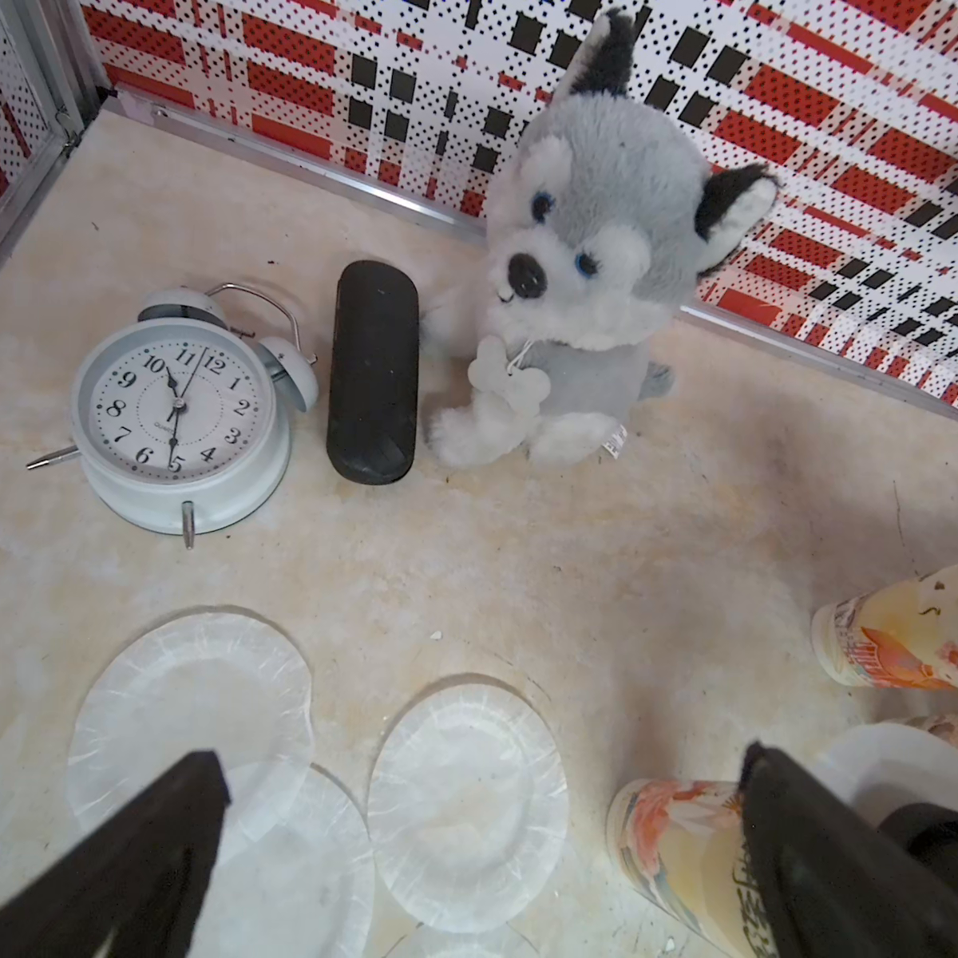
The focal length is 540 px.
Q1. Were the grey plush dog seen at column 612, row 214 dragged directly away from the gripper, would it drift right or left in this view?
A1. Right

Q2. Would 'it's to the left of the alarm clock seen at column 176, row 413' be a correct hint for locating the grey plush dog seen at column 612, row 214 in this photo?
A2. No

